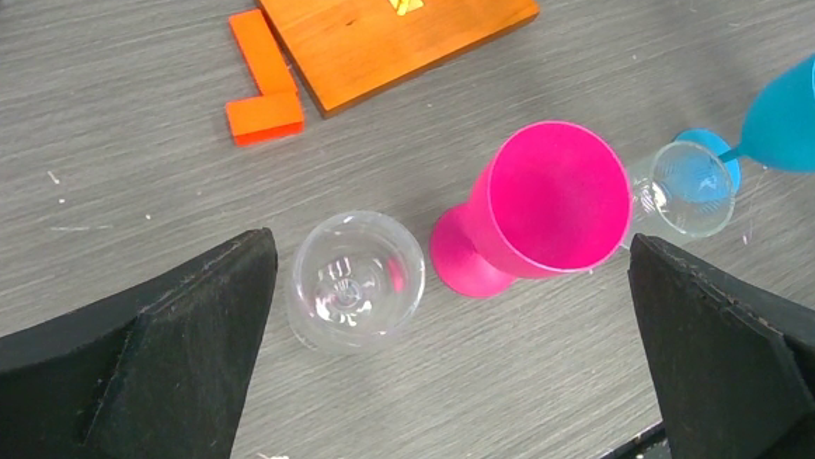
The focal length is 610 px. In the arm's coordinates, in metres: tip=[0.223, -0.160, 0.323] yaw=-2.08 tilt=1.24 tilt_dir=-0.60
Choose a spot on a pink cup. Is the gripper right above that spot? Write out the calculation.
Pink cup: at (542, 222)
Going straight down, the gripper lands at: (374, 314)
Offset right in the image: about 0.118 m
Offset up in the image: about 0.074 m
Image right, in the arm's axes = (cos(yaw), sin(yaw)) = (cos(-2.08), sin(-2.08)) = (-0.487, -0.873)
Image up, in the arm's axes = (-sin(yaw), cos(yaw)) = (0.873, -0.487)
Move = offset right * image right + offset up * image up = 0.118 * (-0.487, -0.873) + 0.074 * (0.873, -0.487) = (0.007, -0.139) m
New position = tip + move = (0.223, -0.160) + (0.007, -0.139) = (0.230, -0.299) m
Distance to move = sqrt(0.007^2 + (-0.139)^2) = 0.139 m
Lined up (within 0.02 m)? 0.139 >= 0.02, so no
